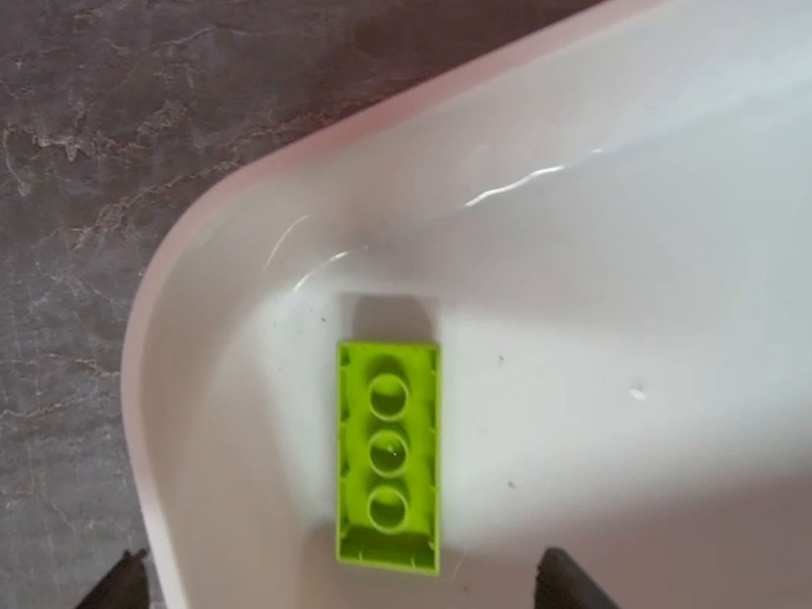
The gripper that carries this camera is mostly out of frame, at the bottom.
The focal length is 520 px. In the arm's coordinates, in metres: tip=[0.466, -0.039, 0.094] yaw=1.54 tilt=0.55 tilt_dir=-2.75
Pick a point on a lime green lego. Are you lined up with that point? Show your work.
Lime green lego: pixel (389, 459)
Spot straight below the gripper: (388, 475)
Error right in the image ≈ 0.000 m
Error up in the image ≈ 0.004 m
Image right, in the arm's axes = (cos(yaw), sin(yaw)) = (cos(1.54), sin(1.54)) = (0.031, 1.000)
Image up, in the arm's axes = (-sin(yaw), cos(yaw)) = (-1.000, 0.031)
Move = error right × image right + error up × image up = 0.000 × (0.031, 1.000) + 0.004 × (-1.000, 0.031) = (-0.004, 0.000) m
Target = tip + move = (0.466, -0.039) + (-0.004, 0.000) = (0.462, -0.039) m
Length of the move = √((-0.004)² + 0.000²) = 0.004 m
Lined up (within 0.02 m)? 0.004 < 0.02, so yes
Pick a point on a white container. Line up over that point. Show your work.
White container: pixel (153, 322)
Spot straight below the gripper: (388, 475)
Error right in the image ≈ -0.047 m
Error up in the image ≈ 0.045 m
Image right, in the arm's axes = (cos(yaw), sin(yaw)) = (cos(1.54), sin(1.54)) = (0.031, 1.000)
Image up, in the arm's axes = (-sin(yaw), cos(yaw)) = (-1.000, 0.031)
Move = error right × image right + error up × image up = -0.047 × (0.031, 1.000) + 0.045 × (-1.000, 0.031) = (-0.046, -0.046) m
Target = tip + move = (0.466, -0.039) + (-0.046, -0.046) = (0.420, -0.085) m
Length of the move = √((-0.046)² + (-0.046)²) = 0.065 m
Lined up to begin with (within 0.02 m)? 0.065 ≥ 0.02, so no
